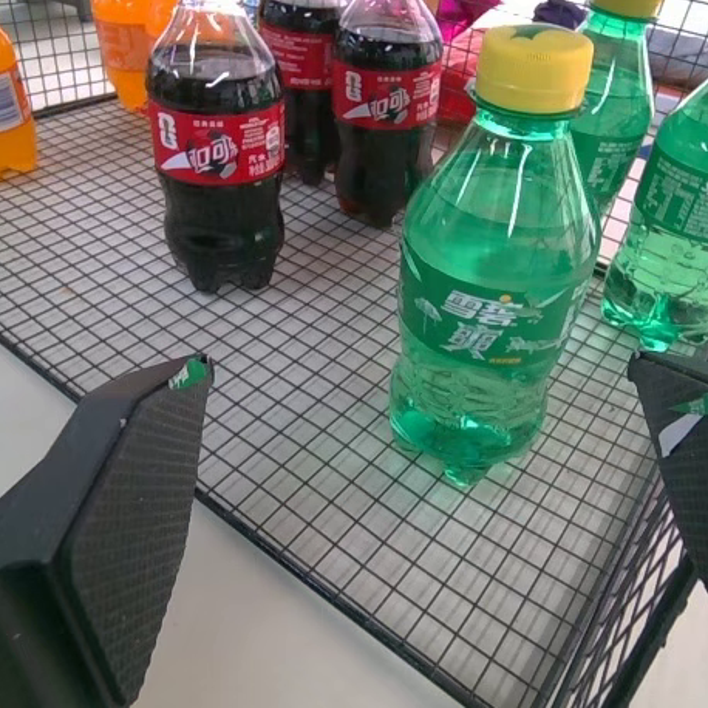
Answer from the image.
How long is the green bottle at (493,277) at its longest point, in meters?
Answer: 0.157 m
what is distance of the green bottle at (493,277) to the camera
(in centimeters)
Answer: 18.3 cm
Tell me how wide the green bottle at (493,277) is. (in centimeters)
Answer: 6.0 cm
